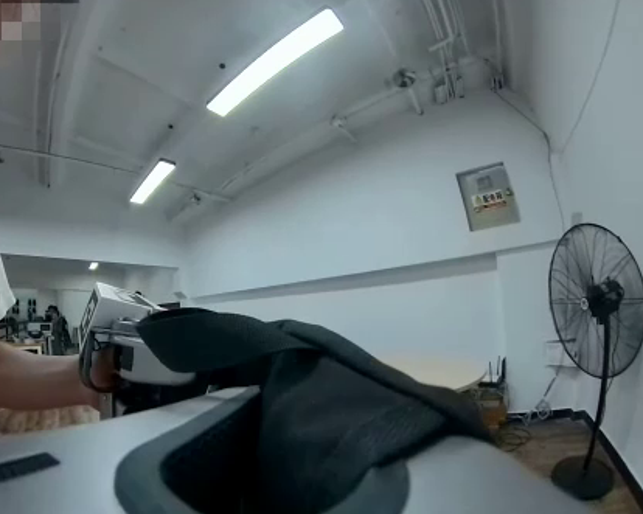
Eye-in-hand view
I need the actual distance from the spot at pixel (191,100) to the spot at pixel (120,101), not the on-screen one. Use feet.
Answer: About 2.7 ft, straight-line.
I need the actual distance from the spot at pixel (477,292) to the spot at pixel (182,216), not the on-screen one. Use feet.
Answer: About 15.3 ft, straight-line.
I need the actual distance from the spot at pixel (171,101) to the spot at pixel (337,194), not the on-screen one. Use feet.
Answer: About 7.0 ft, straight-line.
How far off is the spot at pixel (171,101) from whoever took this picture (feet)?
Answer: 6.5 ft or so.
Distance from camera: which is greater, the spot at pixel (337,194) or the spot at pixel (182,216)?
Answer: The spot at pixel (182,216) is farther.
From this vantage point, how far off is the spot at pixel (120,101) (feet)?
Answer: Estimated at 5.6 ft.
